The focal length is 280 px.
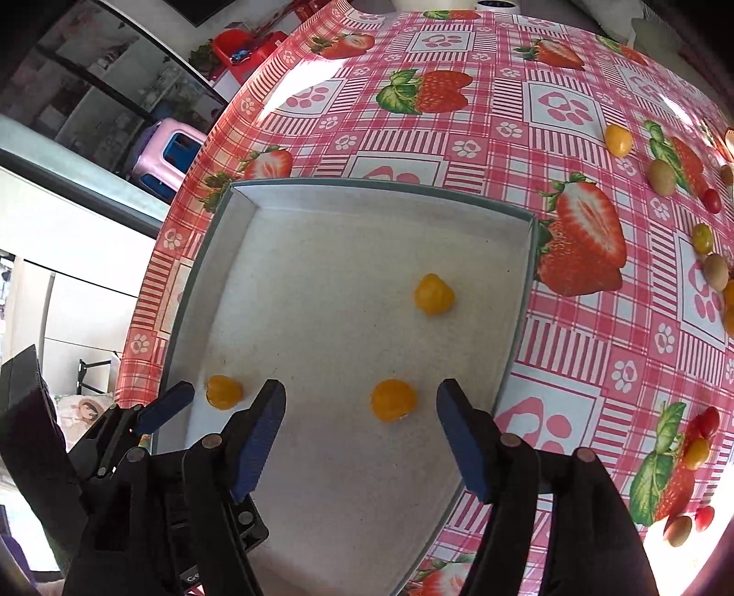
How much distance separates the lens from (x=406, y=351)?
0.479 ft

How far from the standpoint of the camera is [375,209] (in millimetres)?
160

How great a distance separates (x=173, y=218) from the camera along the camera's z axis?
0.608 feet

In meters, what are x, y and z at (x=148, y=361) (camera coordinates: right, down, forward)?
(-0.186, 0.043, 0.196)

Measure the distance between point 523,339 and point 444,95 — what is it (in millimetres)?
203

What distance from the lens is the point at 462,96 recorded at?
170 millimetres

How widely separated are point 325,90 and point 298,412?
304mm

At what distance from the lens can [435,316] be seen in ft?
0.474

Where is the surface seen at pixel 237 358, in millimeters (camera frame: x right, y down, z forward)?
(-87, 32, 187)

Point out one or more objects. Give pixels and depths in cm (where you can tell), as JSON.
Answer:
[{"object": "tray", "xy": [367, 184], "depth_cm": 14.2}, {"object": "tablecloth", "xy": [564, 106]}]

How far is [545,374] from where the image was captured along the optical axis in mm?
119

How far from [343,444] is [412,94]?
0.896 ft

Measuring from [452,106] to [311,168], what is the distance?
0.127 metres

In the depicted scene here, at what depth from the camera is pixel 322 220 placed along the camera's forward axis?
7.27 inches

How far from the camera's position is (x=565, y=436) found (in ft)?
0.352

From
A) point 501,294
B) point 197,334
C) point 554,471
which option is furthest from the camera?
point 197,334

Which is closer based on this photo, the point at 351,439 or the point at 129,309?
the point at 351,439

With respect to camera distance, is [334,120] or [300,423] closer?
[300,423]
